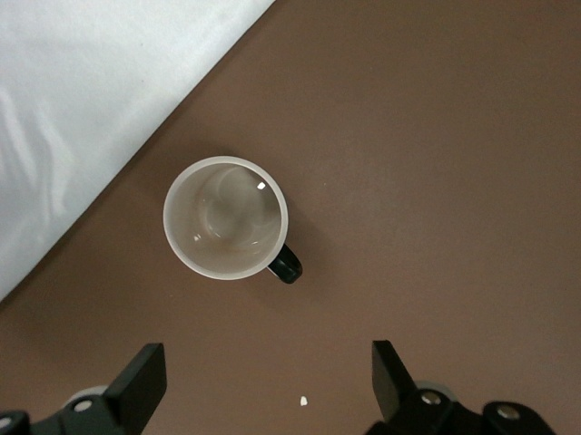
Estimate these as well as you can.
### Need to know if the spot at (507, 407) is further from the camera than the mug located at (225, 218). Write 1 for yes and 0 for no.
0

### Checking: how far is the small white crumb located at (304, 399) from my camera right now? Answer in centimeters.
37.5 centimeters

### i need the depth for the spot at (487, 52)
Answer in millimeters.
332 millimeters

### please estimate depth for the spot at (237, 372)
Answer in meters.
0.372 meters

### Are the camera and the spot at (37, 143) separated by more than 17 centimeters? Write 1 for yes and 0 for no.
1

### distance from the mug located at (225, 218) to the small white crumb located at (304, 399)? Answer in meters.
0.211 meters

